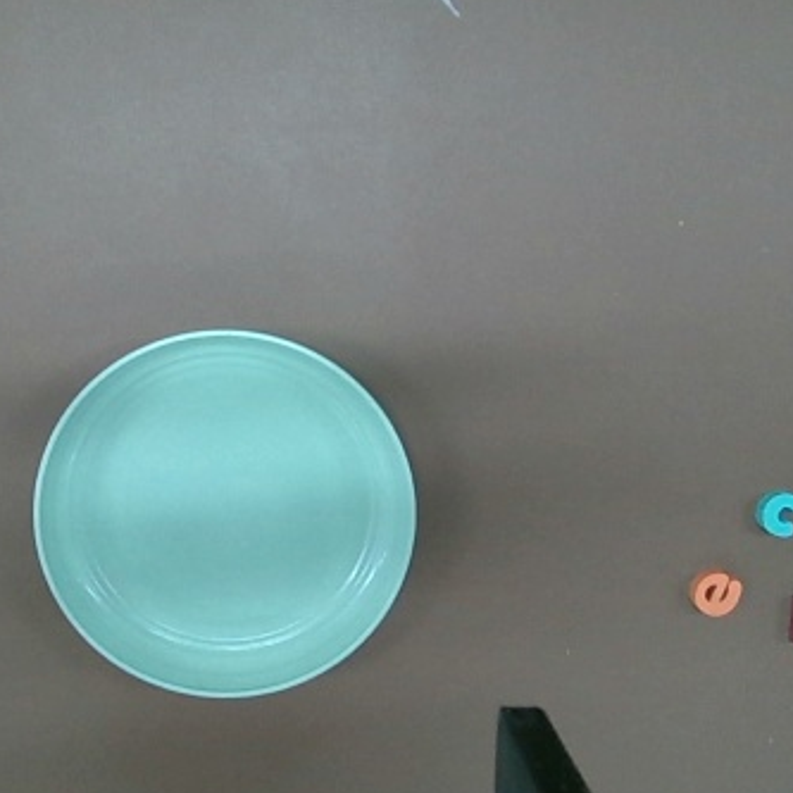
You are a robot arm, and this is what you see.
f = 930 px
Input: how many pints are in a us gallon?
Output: 8 pints
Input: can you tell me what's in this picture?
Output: a round teal plate sits on a plain gray-brown surface, with a few small colorful pieces, some shaped like letters, off to the right and a dark gripper part at the bottom edge.
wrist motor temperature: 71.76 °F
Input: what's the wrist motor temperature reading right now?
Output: 71.76 °F
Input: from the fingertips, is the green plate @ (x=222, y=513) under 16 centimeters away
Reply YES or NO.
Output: NO
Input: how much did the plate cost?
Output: i can't tell its price from a photo.
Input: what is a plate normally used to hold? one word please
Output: food
